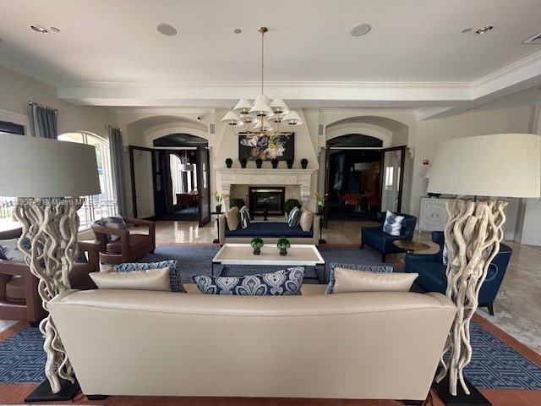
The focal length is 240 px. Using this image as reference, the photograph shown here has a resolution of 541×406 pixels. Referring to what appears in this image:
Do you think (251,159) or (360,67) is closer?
(360,67)

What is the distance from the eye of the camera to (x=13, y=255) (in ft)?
7.94

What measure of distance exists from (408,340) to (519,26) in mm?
3725

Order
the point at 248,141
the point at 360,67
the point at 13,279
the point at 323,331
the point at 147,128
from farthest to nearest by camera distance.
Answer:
the point at 147,128 > the point at 248,141 > the point at 360,67 > the point at 13,279 > the point at 323,331

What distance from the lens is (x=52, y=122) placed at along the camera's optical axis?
14.3 feet

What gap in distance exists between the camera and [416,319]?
1.30 metres

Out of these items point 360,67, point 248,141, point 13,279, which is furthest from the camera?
point 248,141

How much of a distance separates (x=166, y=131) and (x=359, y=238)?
6.49 m

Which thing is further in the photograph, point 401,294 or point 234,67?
point 234,67

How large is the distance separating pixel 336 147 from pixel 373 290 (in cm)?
660

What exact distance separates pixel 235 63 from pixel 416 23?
2392mm

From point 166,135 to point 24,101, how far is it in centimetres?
373

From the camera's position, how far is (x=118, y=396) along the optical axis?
5.36ft

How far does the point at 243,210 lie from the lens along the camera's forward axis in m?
4.92

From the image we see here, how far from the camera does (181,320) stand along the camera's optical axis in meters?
1.29

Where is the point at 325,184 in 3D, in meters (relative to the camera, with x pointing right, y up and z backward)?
(1.51, 0.49, -6.50)

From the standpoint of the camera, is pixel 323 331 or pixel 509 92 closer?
pixel 323 331

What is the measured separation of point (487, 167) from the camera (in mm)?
1369

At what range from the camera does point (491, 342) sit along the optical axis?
2207 mm

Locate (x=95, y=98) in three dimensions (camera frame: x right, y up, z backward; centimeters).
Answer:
(-334, 199, -456)

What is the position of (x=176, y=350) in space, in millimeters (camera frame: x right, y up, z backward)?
(-537, -840, -1361)

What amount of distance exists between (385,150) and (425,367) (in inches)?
267

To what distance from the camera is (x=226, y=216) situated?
182 inches
